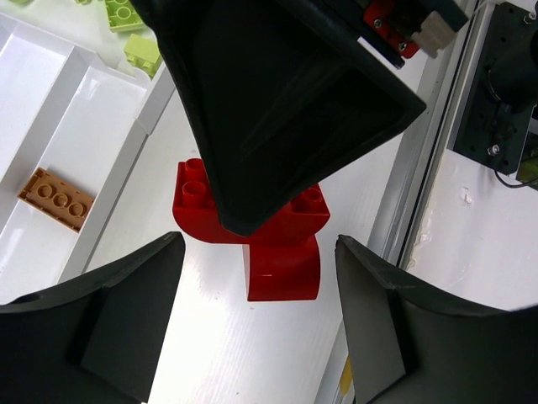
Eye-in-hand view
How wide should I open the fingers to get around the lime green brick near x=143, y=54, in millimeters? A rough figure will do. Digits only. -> 35
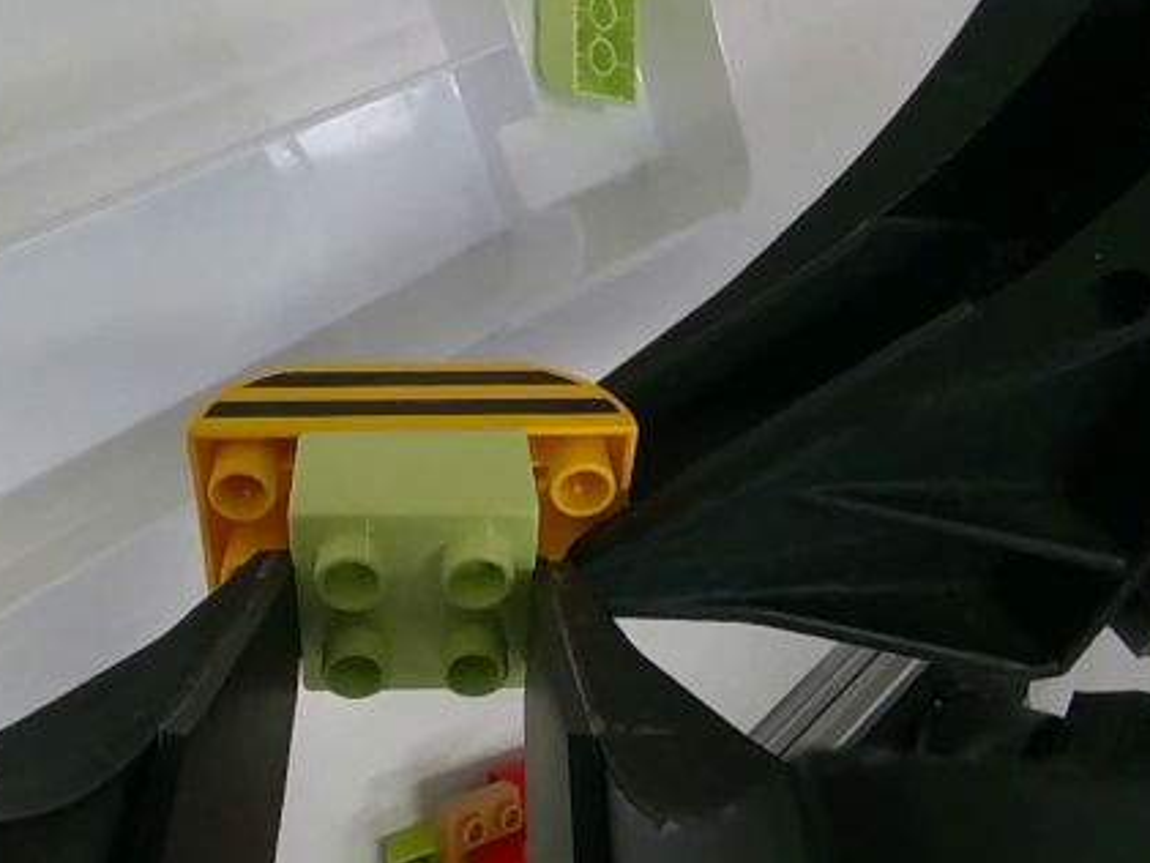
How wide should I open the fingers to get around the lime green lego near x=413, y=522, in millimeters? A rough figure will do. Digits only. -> 31
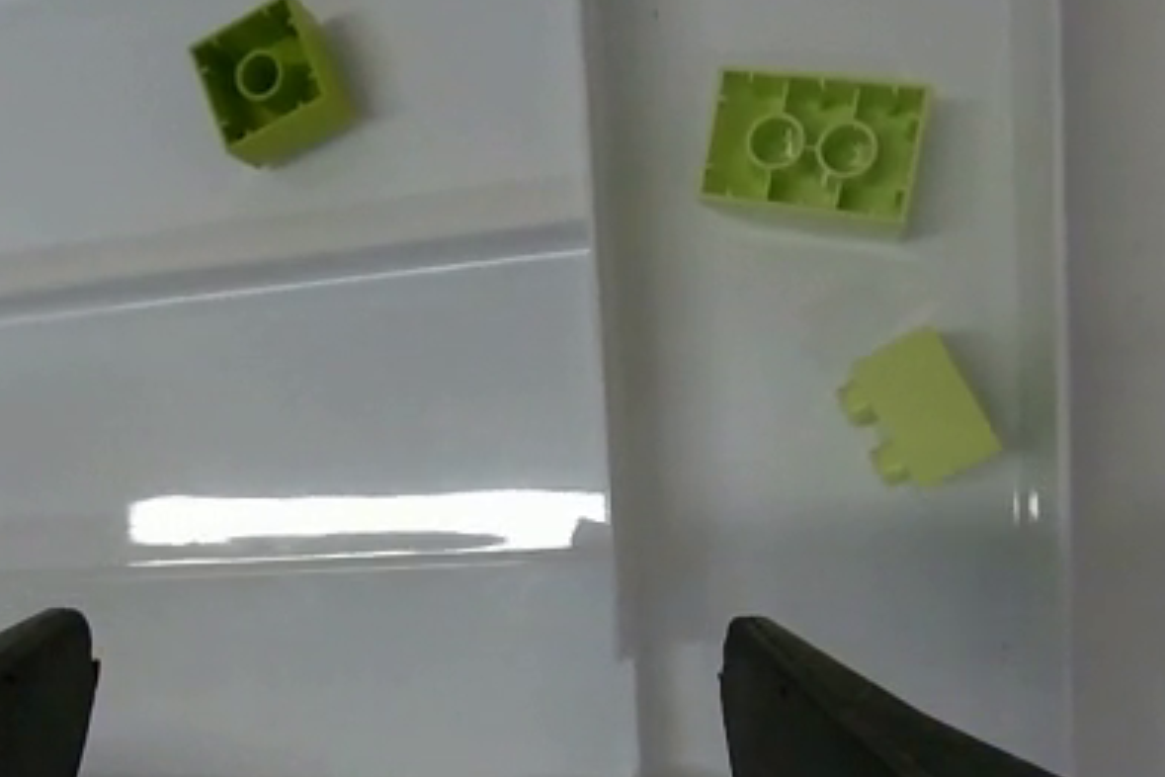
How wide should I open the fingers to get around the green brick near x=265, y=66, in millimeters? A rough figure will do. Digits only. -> 34
